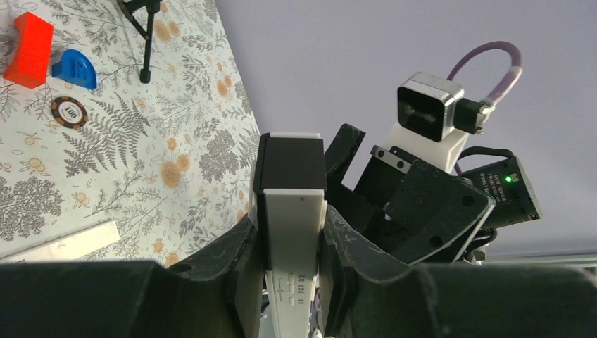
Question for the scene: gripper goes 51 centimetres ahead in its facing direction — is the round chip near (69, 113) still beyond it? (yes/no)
No.
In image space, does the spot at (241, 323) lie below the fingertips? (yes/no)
Yes.
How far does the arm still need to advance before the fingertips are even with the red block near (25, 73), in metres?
~0.196 metres.
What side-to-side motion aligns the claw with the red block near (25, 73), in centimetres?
28.2 centimetres left.
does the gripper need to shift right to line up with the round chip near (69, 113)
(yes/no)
No.
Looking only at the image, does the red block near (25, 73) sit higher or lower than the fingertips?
Higher.
